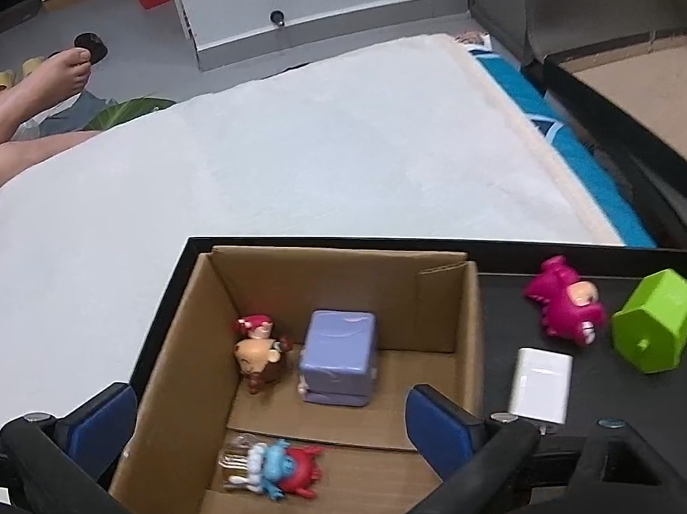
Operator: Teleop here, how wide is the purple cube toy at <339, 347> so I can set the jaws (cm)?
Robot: That'd be about 4.2 cm.
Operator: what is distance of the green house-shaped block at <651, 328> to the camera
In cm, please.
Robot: Roughly 24.4 cm from the viewpoint.
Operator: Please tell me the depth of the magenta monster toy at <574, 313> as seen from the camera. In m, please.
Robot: Looks like 0.276 m.
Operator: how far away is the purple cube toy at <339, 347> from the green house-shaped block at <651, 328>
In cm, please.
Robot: roughly 20.2 cm
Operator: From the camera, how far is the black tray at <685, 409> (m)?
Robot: About 0.241 m from the camera.
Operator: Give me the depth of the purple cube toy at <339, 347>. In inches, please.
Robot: I'd estimate 11.1 in.
